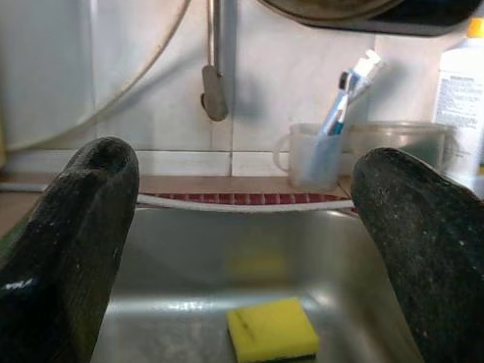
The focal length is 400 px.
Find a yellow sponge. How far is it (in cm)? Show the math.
Position in the image: (271, 332)
Edge pixels: (231, 339), (310, 324)
Size in the image = √((310 − 231)² + (339 − 324)²) = 80 px
Physical size ≈ 9.4 cm
Depth = focal length × physical size ÷ size in the image = 400 × 9.4 ÷ 80 = 47.0 cm
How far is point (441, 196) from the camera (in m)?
0.073
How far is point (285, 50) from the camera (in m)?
0.526
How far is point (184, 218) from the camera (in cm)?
48.2
